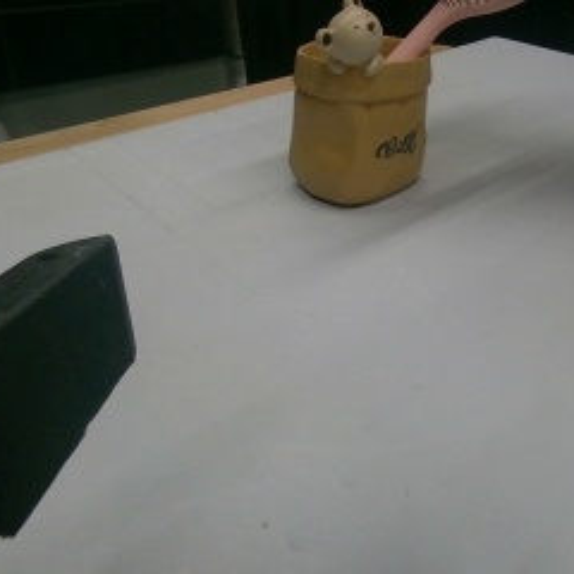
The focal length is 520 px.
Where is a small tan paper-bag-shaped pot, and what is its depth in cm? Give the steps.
Position in the image: (359, 113)
Opposite edges: (353, 205), (362, 67)
Apparent span = √((362 − 353)² + (205 − 67)²) = 138 px
Physical span ≈ 7.3 cm
Distance = focal length × physical span ÷ apparent span = 520 × 7.3 ÷ 138 = 27.5 cm
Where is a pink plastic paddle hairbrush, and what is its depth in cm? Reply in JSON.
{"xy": [419, 41], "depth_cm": 28.2}
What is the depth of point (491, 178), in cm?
33.4
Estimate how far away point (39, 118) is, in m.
1.48
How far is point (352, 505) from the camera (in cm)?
15.2
